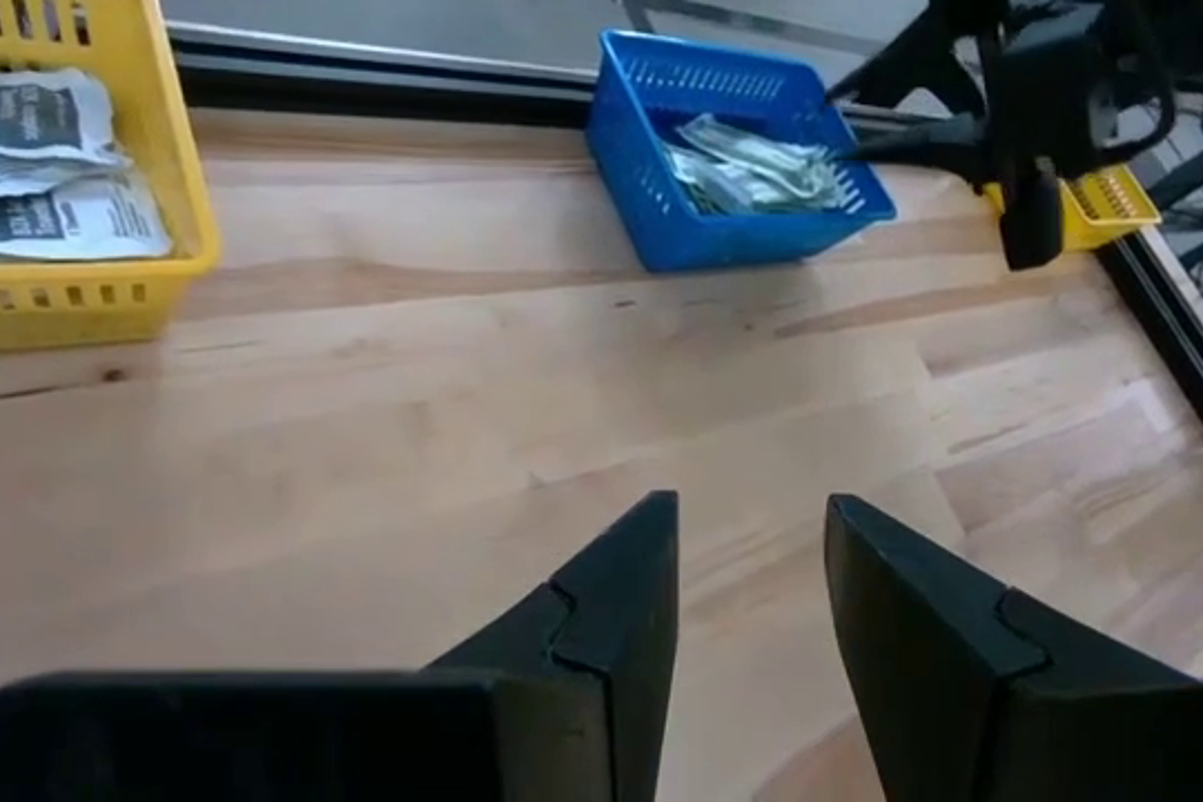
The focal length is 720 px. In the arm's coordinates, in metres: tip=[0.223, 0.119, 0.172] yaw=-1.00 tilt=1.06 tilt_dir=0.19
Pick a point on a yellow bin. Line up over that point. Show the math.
Yellow bin: pixel (70, 190)
Going straight down, the gripper lands at: (428, 723)
Error right in the image ~ -0.141 m
Error up in the image ~ 0.126 m
Image right, in the arm's axes = (cos(yaw), sin(yaw)) = (cos(-1.00), sin(-1.00)) = (0.540, -0.841)
Image up, in the arm's axes = (-sin(yaw), cos(yaw)) = (0.841, 0.540)
Move = error right * image right + error up * image up = -0.141 * (0.540, -0.841) + 0.126 * (0.841, 0.540) = (0.030, 0.187) m
Goal = tip + move = (0.223, 0.119) + (0.030, 0.187) = (0.253, 0.306) m
Distance to move = sqrt(0.030**2 + 0.187**2) = 0.189 m
Lined up to begin with (within 0.02 m)? 0.189 >= 0.02, so no
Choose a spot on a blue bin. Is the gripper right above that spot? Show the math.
Blue bin: pixel (736, 152)
Going straight down, the gripper lands at: (428, 723)
Error right in the image ~ 0.092 m
Error up in the image ~ 0.288 m
Image right, in the arm's axes = (cos(yaw), sin(yaw)) = (cos(-1.00), sin(-1.00)) = (0.540, -0.841)
Image up, in the arm's axes = (-sin(yaw), cos(yaw)) = (0.841, 0.540)
Move = error right * image right + error up * image up = 0.092 * (0.540, -0.841) + 0.288 * (0.841, 0.540) = (0.292, 0.078) m
Goal = tip + move = (0.223, 0.119) + (0.292, 0.078) = (0.515, 0.197) m
Distance to move = sqrt(0.292**2 + 0.078**2) = 0.302 m
Lined up (within 0.02 m)? 0.302 >= 0.02, so no
